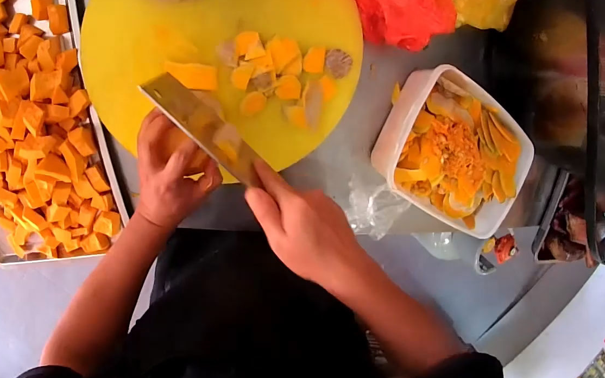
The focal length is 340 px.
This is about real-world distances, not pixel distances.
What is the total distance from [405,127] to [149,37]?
388 mm

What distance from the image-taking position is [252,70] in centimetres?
43.7

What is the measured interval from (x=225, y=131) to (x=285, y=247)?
0.15 metres

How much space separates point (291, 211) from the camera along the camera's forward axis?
0.32 metres

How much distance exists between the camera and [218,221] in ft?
1.84

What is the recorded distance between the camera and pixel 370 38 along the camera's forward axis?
1.542ft

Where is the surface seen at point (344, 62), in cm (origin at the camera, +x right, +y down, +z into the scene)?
(6.7, -18.3, 46.4)

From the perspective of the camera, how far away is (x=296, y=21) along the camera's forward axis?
43.1cm

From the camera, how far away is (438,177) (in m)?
0.50

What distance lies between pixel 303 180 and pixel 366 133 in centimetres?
13.6

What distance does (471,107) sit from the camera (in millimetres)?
516

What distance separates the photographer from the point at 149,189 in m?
0.36

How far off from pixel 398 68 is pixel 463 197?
0.27 meters

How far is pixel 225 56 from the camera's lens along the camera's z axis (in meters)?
0.42

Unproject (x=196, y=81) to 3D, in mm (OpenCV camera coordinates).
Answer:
(-145, -149, 431)

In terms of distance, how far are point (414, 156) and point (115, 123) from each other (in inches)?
18.07

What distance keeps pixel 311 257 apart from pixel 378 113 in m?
0.35

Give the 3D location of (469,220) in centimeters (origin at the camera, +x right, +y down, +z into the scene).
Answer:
(34.7, 6.7, 62.7)
